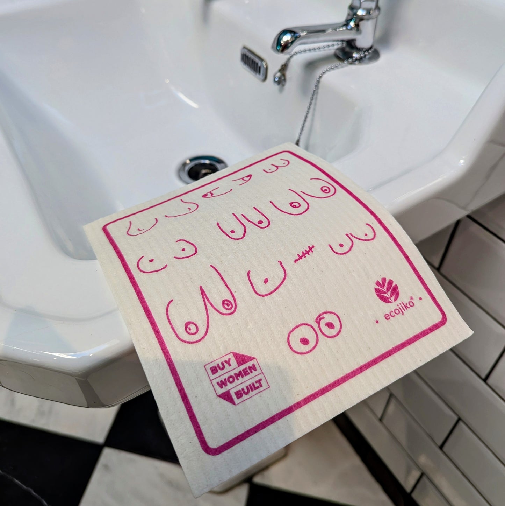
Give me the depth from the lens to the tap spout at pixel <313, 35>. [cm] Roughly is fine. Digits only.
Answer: 63
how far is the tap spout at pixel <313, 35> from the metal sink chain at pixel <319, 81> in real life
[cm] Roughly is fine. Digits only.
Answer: 5
